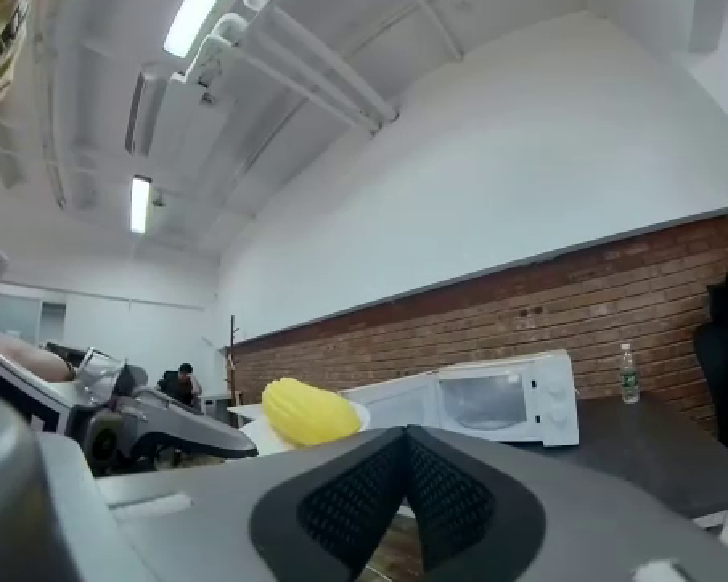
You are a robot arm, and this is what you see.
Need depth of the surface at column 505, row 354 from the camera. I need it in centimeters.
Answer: Its depth is about 100.0 cm.
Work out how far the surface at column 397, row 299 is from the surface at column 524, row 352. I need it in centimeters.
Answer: About 81.0 cm.
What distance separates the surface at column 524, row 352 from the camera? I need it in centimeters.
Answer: Its depth is about 93.4 cm.
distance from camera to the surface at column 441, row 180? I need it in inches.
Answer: Looks like 50.1 in.
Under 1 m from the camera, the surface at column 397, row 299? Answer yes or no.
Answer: no
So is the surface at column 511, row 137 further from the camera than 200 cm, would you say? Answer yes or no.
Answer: no
